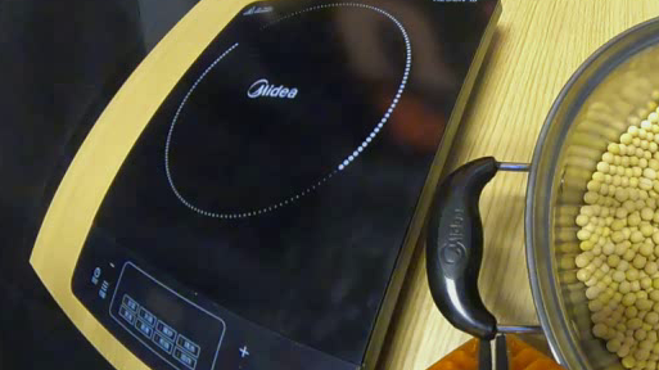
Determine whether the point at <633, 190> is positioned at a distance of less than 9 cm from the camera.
no
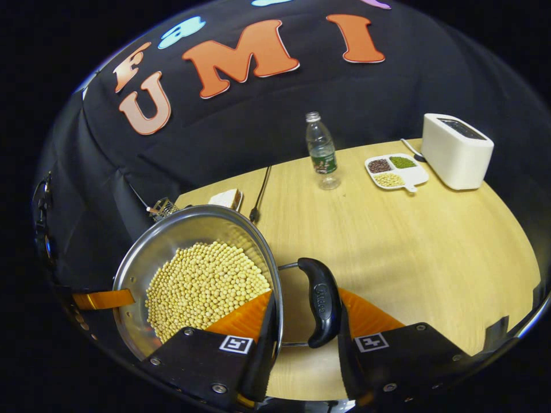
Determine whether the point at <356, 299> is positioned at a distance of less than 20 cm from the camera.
yes
